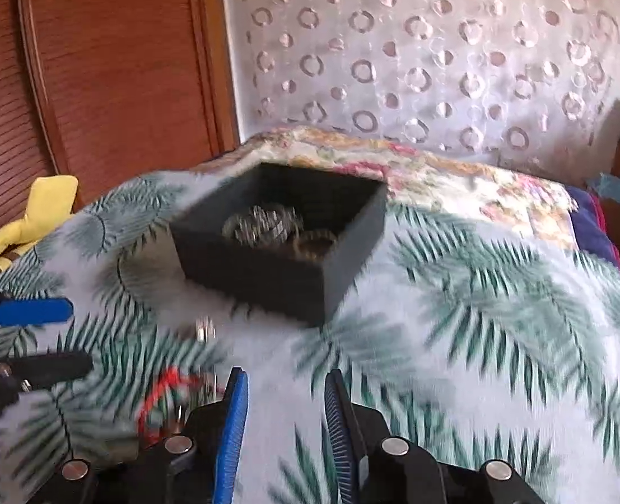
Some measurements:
Between pixel x=451, y=106 and pixel x=262, y=403, the nearer to the camera turns out to be pixel x=262, y=403.
From where the picture was taken, pixel x=354, y=115 is about 204 centimetres away.
The depth of pixel x=404, y=463 is 7 centimetres.
Seen from the camera, of pixel x=99, y=340 and pixel x=523, y=373 the further one is pixel x=99, y=340.
